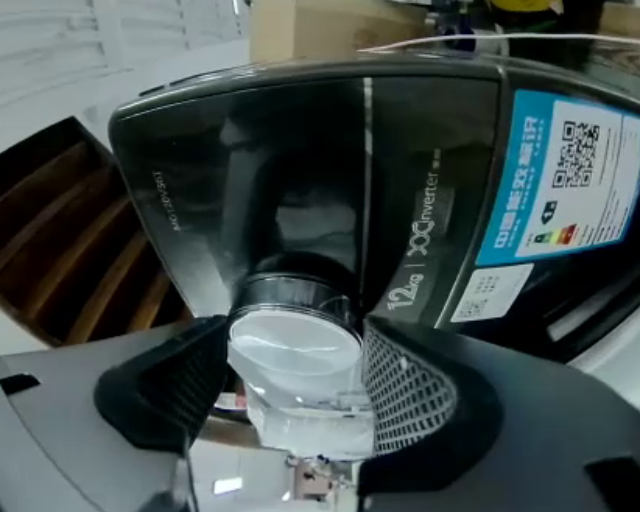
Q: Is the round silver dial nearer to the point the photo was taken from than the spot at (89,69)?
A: yep
